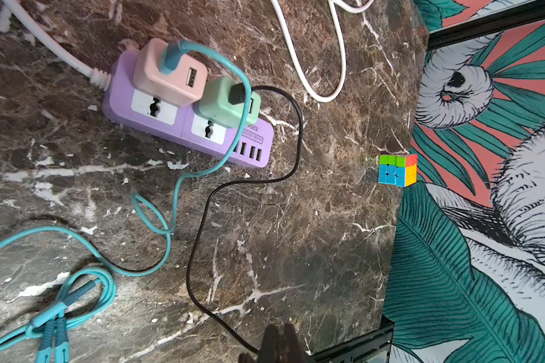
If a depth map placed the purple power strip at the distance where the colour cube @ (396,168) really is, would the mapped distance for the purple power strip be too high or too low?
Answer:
Too high.
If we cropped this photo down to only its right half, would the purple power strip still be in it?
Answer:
No.
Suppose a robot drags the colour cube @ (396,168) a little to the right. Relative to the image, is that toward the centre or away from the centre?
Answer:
Away from the centre.
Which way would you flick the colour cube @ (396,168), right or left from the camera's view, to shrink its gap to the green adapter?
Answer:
Left.
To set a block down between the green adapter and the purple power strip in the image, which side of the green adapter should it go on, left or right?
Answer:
Left.
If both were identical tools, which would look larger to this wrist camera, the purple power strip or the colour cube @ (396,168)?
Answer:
The purple power strip.
